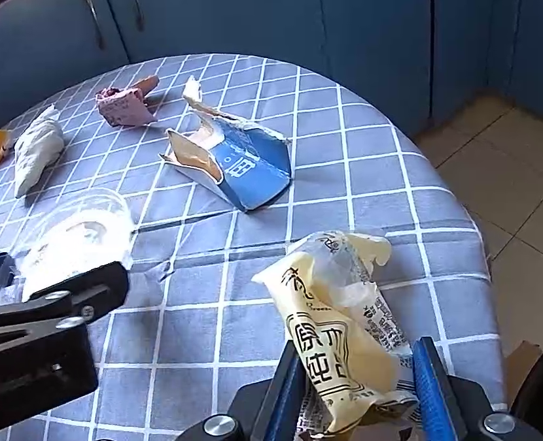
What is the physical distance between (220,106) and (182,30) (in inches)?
15.52

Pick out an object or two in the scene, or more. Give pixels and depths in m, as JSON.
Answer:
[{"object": "yellow wrapper", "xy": [338, 328], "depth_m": 0.102}]

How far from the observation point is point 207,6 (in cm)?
57.8

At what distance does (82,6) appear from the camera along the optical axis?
0.46 metres

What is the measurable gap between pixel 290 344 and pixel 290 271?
0.02 meters

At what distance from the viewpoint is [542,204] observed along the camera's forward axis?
875 mm

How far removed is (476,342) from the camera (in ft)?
0.39

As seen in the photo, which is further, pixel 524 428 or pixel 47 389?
pixel 47 389

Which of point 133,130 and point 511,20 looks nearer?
point 133,130

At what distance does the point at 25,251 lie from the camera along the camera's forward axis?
22.0 cm

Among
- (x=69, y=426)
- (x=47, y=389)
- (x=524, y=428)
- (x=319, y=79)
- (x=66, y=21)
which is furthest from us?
(x=66, y=21)

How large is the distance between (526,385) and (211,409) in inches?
6.00

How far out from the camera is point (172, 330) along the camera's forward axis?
155mm

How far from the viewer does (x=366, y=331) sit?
10.5 centimetres

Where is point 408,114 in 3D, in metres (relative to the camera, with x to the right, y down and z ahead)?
(0.371, -0.304, 1.047)

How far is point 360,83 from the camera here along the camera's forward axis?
0.88 meters

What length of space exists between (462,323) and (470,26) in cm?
118.1

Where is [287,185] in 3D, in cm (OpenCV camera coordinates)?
(0.8, -1.7, 19.6)
